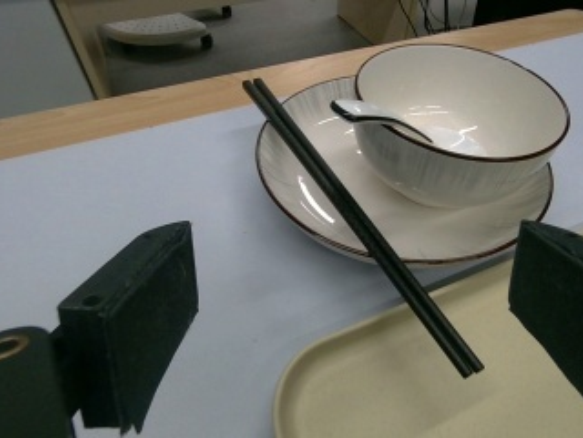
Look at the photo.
Of the bowl at [461, 117] and the spot at [540, 46], which has the smaller depth?
the bowl at [461, 117]

Of the spot at [144, 73] and the spot at [166, 398], which has the smaller depth?
the spot at [166, 398]

Determine the distance from the spot at [206, 345] to the bowl at [461, 117]. No need to be exact. Write numbers in words.
eight inches

If I'm looking through this camera, how far away is the spot at [206, 345]? No need to be exact. Write numbers in words.
eight inches

Looking at this photo, what's the depth of the spot at [449, 289]? No need to be exact. Write numbers in words.
eight inches

Depth estimate for the spot at [266, 334], please. No need to be exact. Write numbers in words.
eight inches

What depth does the camera see the spot at [170, 411] at? No need to be exact. Write numbers in words.
seven inches

